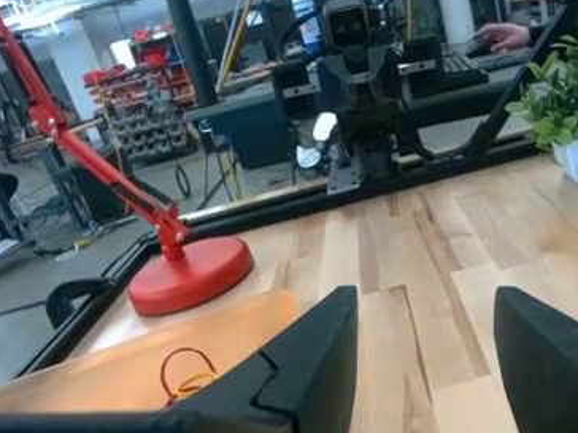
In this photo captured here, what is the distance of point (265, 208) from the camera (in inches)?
23.35

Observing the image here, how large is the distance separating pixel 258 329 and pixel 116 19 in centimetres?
335.6

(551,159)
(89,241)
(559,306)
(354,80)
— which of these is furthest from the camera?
(89,241)

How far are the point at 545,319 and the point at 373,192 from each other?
1.510 feet

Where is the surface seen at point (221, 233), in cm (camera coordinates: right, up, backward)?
(-7.1, -1.9, -59.1)

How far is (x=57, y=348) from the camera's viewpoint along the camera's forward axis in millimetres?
454

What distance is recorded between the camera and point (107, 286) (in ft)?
1.739

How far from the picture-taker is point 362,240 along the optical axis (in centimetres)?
44.9

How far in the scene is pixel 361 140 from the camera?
1.908 ft

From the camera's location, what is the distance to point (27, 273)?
2903 mm

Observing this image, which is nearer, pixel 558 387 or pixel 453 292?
pixel 558 387

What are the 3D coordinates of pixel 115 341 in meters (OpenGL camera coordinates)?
(-0.134, -0.099, -0.435)

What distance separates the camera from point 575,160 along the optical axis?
0.427 meters

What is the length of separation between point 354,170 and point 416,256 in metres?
0.228

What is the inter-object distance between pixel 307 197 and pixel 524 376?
1.645 feet

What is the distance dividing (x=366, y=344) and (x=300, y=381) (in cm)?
26.9

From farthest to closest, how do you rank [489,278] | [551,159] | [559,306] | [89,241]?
1. [89,241]
2. [551,159]
3. [489,278]
4. [559,306]

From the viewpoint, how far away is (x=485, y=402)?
25.2 centimetres

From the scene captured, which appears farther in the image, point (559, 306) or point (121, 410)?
point (121, 410)

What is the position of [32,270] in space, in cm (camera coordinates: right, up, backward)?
(-130.3, -28.0, -292.7)

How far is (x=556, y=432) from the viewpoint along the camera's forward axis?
71 mm

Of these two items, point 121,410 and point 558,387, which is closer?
point 558,387

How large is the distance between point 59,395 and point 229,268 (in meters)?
0.151
